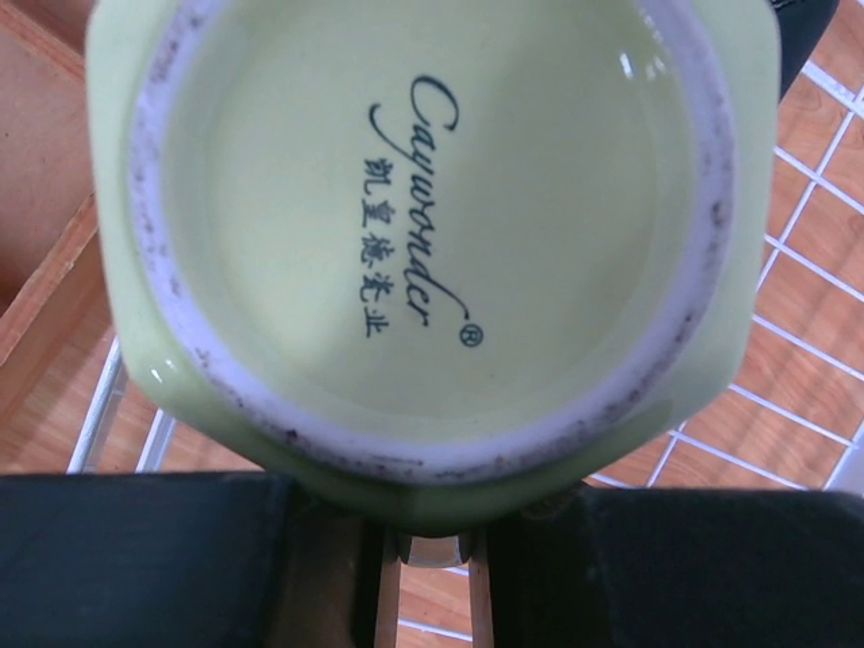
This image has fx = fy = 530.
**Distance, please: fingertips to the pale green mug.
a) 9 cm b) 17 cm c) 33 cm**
a)

